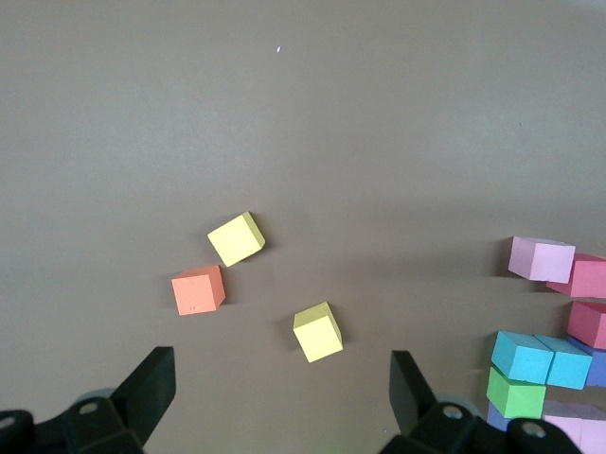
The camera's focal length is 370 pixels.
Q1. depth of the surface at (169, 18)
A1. Roughly 56.1 centimetres.

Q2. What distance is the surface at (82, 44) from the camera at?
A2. Roughly 56.8 centimetres.

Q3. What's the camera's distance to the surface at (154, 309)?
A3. Roughly 63.8 centimetres.

